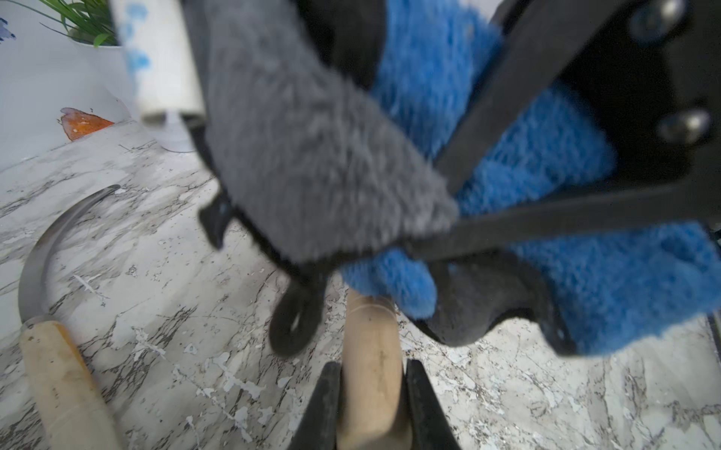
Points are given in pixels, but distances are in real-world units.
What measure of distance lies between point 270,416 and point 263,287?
0.295 ft

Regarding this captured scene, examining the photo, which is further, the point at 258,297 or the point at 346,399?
the point at 258,297

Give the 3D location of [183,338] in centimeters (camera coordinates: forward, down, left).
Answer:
(18.9, 7.6, 13.6)

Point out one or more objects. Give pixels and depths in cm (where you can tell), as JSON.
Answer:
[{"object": "small sickles", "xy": [42, 272]}, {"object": "rag", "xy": [507, 156], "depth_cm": 5.8}]

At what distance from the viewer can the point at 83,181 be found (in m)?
0.29

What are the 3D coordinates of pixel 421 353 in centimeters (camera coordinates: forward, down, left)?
(19.0, 8.7, -4.3)

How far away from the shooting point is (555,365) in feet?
0.62

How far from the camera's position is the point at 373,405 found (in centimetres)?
6.7

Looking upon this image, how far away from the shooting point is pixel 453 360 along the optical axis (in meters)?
0.19

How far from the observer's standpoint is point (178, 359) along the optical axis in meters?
0.18

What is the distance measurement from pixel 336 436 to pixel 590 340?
7.0cm

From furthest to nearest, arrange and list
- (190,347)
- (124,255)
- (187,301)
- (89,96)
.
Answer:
(89,96) > (124,255) > (187,301) > (190,347)

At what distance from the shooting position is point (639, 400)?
6.93 inches

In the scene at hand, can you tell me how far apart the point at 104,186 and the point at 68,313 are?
0.15m

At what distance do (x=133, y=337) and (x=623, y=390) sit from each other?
1.176 feet

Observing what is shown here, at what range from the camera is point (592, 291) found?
6.3 centimetres

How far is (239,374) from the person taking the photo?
0.18m

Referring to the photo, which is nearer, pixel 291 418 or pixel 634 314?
pixel 634 314
